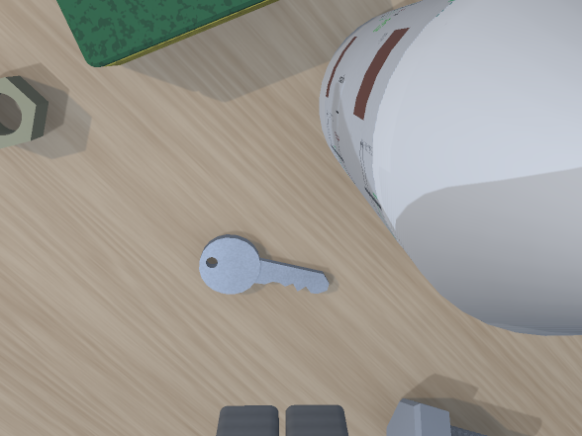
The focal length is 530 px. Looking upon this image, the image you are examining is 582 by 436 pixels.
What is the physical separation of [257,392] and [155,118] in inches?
4.23

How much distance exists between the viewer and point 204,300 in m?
0.19

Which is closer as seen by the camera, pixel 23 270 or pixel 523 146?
pixel 523 146

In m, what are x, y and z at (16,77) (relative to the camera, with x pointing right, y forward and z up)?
(-0.083, 0.158, 0.042)

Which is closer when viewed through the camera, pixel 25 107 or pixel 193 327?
pixel 25 107

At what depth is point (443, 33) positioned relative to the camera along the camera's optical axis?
0.243 feet

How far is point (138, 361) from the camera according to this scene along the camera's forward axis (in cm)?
19.3

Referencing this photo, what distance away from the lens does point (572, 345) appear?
0.664 feet

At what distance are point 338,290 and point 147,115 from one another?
0.09 m

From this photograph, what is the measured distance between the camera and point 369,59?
110 millimetres

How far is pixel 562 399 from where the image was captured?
0.21 meters

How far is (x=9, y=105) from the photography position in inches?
6.45

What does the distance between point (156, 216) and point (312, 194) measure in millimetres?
53

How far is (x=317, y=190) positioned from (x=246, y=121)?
0.03m

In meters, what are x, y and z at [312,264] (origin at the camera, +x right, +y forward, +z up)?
(0.007, 0.186, -0.016)

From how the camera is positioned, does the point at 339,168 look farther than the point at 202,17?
Yes

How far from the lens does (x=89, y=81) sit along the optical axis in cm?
16.3
